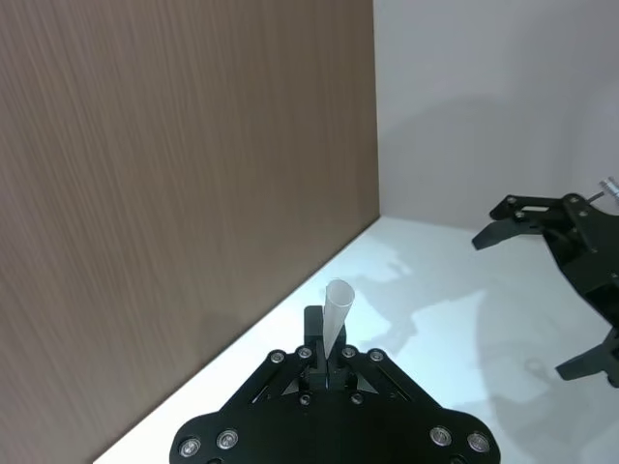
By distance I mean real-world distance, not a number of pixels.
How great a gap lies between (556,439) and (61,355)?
477mm

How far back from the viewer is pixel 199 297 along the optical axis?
0.477 m

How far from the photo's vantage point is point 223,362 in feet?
1.677

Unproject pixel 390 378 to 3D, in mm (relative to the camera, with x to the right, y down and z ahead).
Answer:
(27, 48, 128)

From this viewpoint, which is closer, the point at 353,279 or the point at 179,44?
the point at 179,44

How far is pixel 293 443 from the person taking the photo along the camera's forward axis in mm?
94

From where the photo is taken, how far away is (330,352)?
5.72 inches

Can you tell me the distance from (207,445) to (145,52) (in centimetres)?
36.8

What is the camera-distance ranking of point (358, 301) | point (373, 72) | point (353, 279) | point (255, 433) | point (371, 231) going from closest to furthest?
point (255, 433)
point (358, 301)
point (353, 279)
point (373, 72)
point (371, 231)

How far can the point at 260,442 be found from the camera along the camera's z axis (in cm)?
9.5

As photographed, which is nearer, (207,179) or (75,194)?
(75,194)

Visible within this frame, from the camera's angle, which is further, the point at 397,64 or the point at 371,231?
the point at 371,231

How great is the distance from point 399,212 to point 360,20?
407 millimetres

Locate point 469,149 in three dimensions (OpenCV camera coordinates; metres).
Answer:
(0.304, -0.167, 0.723)

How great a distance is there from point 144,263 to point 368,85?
0.550 meters

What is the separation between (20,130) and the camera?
286 millimetres

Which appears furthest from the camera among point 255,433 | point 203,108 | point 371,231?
point 371,231

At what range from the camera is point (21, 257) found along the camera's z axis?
304mm

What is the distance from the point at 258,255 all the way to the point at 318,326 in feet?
1.363

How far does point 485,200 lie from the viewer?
0.754m

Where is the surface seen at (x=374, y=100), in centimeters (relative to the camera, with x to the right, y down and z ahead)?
(13.1, -27.7, 77.1)

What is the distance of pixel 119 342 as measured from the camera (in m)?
0.394

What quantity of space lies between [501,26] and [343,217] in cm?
41.1
